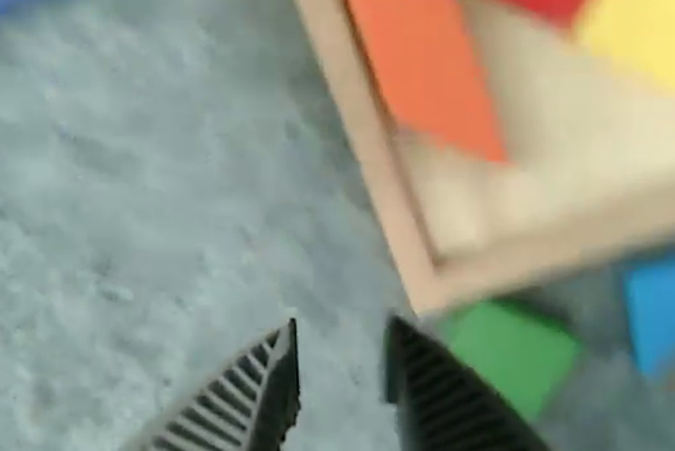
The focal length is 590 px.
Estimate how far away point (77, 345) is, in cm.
19.8
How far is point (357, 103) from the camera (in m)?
0.164
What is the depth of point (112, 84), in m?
0.171
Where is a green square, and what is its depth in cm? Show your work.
Location: (511, 350)
Opposite edges: (472, 305), (558, 383)
Span in the image = √((558 − 472)² + (383 − 305)²) = 116 px
Actual span ≈ 3.8 cm
Depth = focal length × actual span ÷ span in the image = 590 × 3.8 ÷ 116 = 19.3 cm
